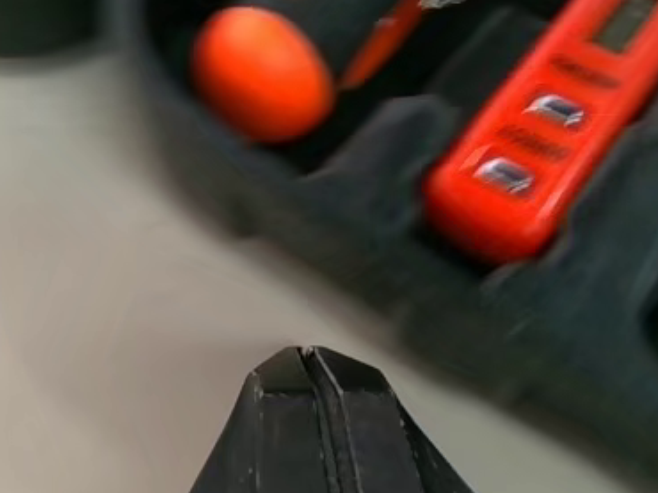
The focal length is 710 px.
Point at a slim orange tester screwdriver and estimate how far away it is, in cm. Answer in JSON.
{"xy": [502, 193], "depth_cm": 9.3}
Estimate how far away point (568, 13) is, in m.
0.106
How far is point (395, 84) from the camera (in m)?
0.116
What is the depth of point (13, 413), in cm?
10.3
